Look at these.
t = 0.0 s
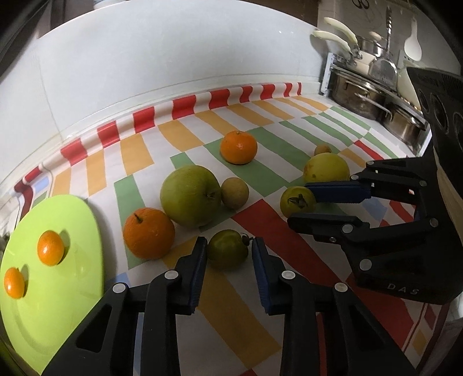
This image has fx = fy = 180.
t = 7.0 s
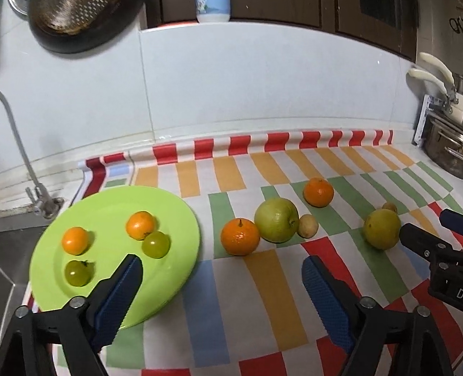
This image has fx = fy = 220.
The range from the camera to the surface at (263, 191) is 322mm.
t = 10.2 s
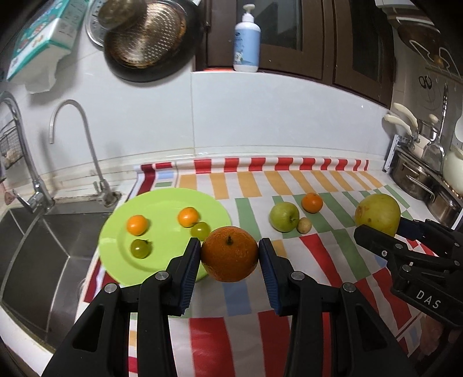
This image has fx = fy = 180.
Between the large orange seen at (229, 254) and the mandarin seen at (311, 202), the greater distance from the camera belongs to the mandarin.
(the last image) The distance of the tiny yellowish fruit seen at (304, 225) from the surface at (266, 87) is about 311mm.
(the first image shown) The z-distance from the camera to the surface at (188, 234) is 143mm.
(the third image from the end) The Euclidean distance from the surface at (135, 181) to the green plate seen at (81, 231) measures 86mm.
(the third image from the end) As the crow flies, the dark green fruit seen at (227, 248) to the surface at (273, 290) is 45mm.
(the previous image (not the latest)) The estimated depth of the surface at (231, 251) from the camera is 219mm.
